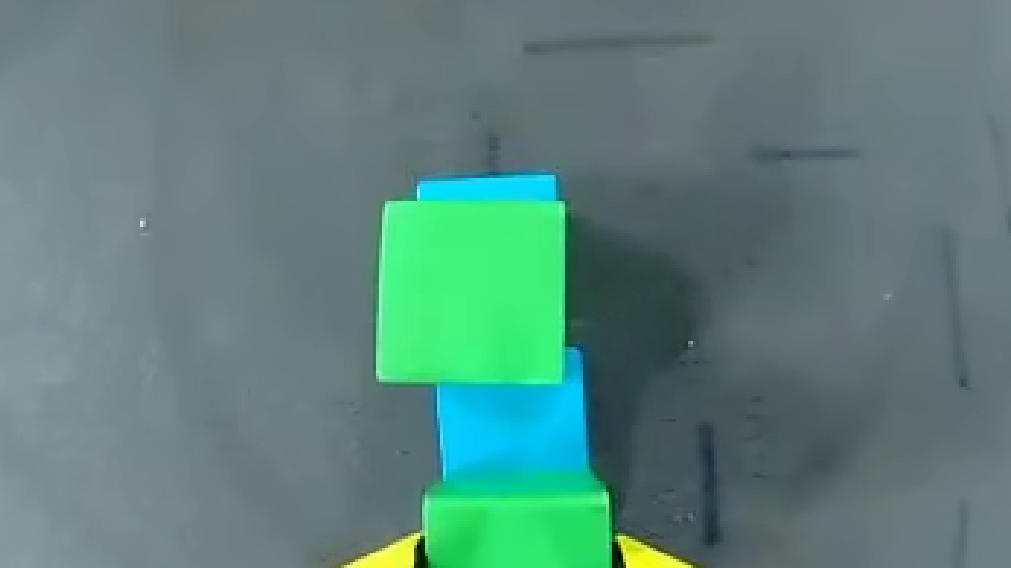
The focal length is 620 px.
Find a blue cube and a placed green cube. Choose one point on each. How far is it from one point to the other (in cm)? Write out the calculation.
Blue cube: pixel (511, 420), depth ≈ 12.5 cm
Placed green cube: pixel (473, 289), depth ≈ 9.7 cm
Gap in the image plane ≈ 2.6 cm
Depth gap = 12.5 − 9.7 = 2.8 cm
Distance = √(gap in the image plane² + depth gap²) = √(2.6² + 2.8²) = 3.8 cm
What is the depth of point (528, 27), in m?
0.16
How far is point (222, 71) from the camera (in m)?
0.16
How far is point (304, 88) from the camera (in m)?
0.16
